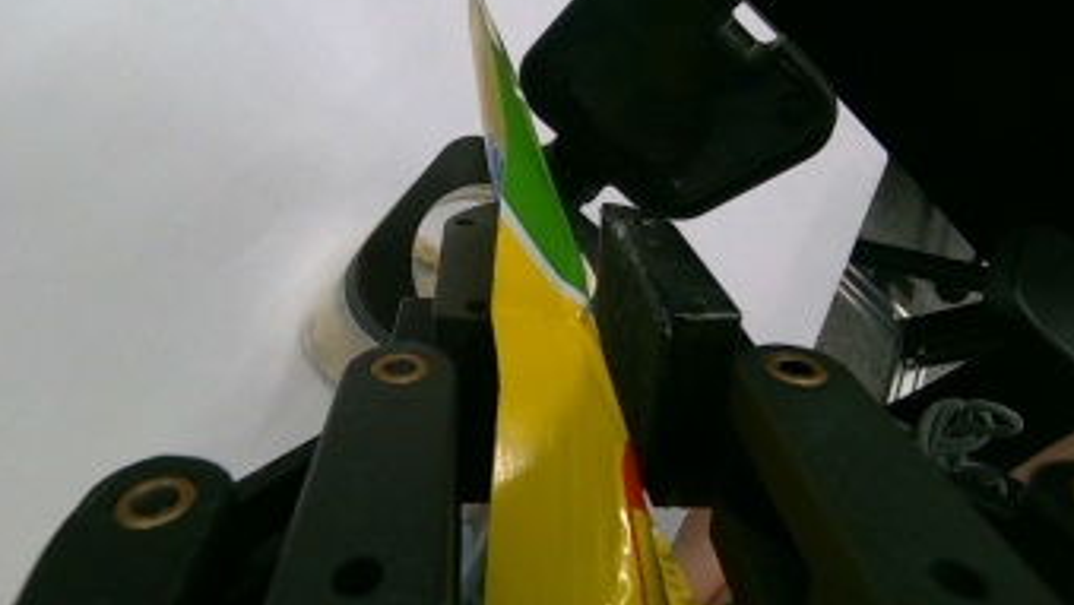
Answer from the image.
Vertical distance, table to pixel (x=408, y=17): 0.0 inches.
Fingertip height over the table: 6.5 inches.
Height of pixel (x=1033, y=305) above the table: 2.6 inches.
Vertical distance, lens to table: 10.1 inches.
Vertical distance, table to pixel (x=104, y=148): 0.0 inches.
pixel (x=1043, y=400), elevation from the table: 1.6 inches.
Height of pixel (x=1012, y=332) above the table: 2.1 inches.
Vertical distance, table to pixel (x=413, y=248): 3.1 inches.
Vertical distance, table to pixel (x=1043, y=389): 1.8 inches.
